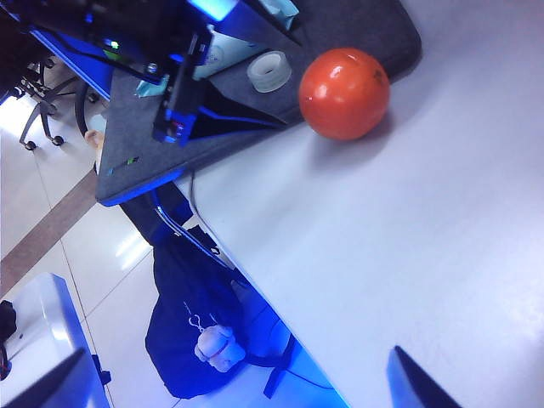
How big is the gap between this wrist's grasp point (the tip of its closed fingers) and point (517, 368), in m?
0.204

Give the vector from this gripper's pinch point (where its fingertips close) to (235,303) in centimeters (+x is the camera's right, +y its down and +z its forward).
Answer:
(-11.3, 25.5, 103.1)

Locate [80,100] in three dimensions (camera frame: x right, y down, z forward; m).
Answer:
(-0.684, -0.355, 1.352)

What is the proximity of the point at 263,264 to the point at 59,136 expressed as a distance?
10.062 feet

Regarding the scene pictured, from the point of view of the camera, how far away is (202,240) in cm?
107.9

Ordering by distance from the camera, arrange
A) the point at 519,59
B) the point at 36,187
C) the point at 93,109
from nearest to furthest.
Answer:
the point at 519,59
the point at 93,109
the point at 36,187

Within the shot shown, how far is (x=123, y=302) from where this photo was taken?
169.0 centimetres

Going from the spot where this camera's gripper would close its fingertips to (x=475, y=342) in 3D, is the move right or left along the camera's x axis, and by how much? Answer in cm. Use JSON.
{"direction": "right", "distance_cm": 13.2}

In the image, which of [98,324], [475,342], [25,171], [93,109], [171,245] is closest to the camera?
[475,342]

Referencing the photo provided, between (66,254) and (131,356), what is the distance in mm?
866

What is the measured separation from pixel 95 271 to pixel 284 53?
179.0 centimetres

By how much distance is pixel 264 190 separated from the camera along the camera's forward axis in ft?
1.284

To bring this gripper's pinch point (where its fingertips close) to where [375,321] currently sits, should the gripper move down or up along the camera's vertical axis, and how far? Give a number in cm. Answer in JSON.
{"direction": "down", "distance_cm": 4.7}

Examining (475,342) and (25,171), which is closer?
(475,342)

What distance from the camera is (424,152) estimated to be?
1.067 ft

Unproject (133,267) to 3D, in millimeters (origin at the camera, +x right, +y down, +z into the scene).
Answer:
(-660, 296, 1778)

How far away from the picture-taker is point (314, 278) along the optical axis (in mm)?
315

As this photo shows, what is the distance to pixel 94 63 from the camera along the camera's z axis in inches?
24.79

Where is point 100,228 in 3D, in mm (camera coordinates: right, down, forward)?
(-938, 136, 2067)

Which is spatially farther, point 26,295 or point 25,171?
point 25,171

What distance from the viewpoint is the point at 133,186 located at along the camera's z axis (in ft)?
1.511

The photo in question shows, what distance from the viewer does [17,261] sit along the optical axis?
230.7 cm

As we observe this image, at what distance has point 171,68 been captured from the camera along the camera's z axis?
0.286 meters

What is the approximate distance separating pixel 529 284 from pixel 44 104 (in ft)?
10.885

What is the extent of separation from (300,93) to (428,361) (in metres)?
0.235

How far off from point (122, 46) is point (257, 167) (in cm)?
17.9

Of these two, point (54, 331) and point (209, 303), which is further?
point (209, 303)
